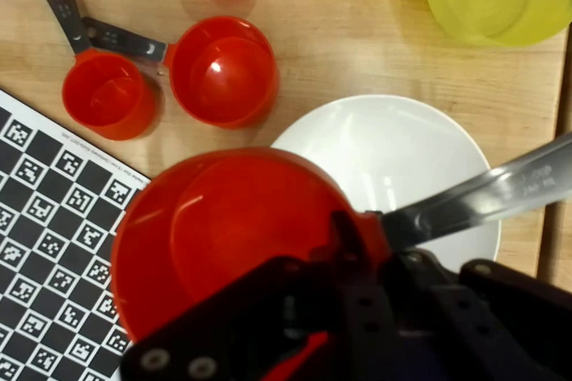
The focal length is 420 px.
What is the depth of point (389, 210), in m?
0.324
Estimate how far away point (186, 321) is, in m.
0.097
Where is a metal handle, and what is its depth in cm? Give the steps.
Position in the image: (541, 177)
Opposite edges: (501, 166), (522, 212)
Apparent span = sqrt((522 - 501)^2 + (212 - 166)^2) = 51 px
Physical span ≈ 1.9 cm
Distance = focal length * physical span / apparent span = 420 * 1.9 / 51 = 15.6 cm
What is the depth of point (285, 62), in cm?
32.5
